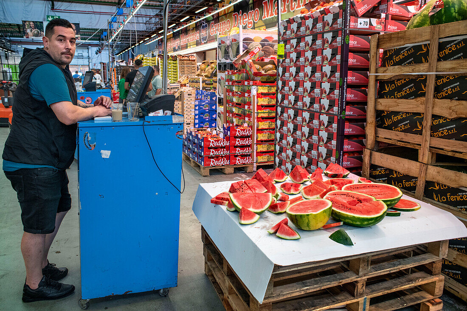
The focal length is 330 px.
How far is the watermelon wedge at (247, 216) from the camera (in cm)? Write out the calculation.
Endpoints: (238, 215), (259, 215)
Real span ≈ 13.5 cm
Apparent span = 259 − 238 = 21 px
Distance from the camera = focal length × real span / apparent span = 330 × 13.5 / 21 = 212.1 cm
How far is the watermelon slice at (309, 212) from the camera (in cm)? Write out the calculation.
Endpoints: (286, 211), (331, 211)
Real span ≈ 27.6 cm
Apparent span = 331 − 286 = 45 px
Distance from the camera = focal length × real span / apparent span = 330 × 27.6 / 45 = 202.4 cm
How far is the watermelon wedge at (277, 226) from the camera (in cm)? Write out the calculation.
Endpoints: (268, 233), (288, 219)
Real span ≈ 14.2 cm
Apparent span = √((288 − 268)² + (233 − 219)²) = 24 px
Distance from the camera = focal length × real span / apparent span = 330 × 14.2 / 24 = 195.2 cm
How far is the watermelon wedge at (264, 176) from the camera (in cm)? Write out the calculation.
Endpoints: (251, 179), (272, 179)
Real span ≈ 18.2 cm
Apparent span = 272 − 251 = 21 px
Distance from the camera = focal length × real span / apparent span = 330 × 18.2 / 21 = 286.0 cm
